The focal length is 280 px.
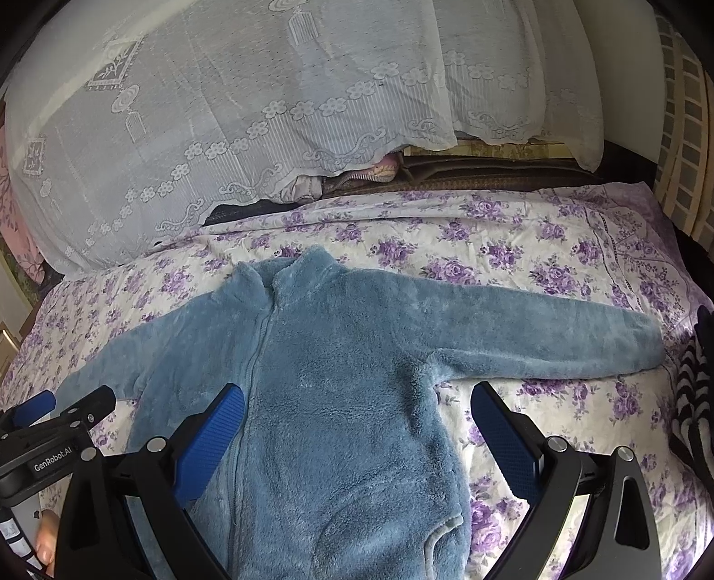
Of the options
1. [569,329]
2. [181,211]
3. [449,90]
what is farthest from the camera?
[181,211]

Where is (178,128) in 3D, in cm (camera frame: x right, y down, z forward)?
(-40.8, -37.8, 47.1)

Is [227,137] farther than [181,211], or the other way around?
[181,211]

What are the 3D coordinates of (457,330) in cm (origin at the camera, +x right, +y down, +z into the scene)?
(10.4, 4.1, 27.7)

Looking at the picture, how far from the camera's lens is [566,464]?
0.05 meters

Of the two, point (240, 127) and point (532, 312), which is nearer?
point (532, 312)

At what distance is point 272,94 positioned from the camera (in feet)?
1.48

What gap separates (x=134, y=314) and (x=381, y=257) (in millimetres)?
458

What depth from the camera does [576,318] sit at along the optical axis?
0.25 metres

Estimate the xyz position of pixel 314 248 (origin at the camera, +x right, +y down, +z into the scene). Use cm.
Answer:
(-6.0, -5.9, 39.4)

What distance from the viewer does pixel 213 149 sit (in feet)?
1.71

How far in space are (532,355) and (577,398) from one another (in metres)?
0.07

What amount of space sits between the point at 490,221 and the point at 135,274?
2.382 ft

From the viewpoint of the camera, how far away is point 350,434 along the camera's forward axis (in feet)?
0.68

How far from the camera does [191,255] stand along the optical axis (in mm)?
507

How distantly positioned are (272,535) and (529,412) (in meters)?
0.24

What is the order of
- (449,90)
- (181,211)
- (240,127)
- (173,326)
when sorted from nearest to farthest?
(173,326) → (449,90) → (240,127) → (181,211)

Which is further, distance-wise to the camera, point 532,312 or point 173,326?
point 173,326

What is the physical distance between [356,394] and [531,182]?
576 millimetres

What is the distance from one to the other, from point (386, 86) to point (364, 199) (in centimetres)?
23.3

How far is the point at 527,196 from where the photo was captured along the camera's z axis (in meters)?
0.42

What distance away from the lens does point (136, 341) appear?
13.29 inches

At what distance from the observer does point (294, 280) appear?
371 mm
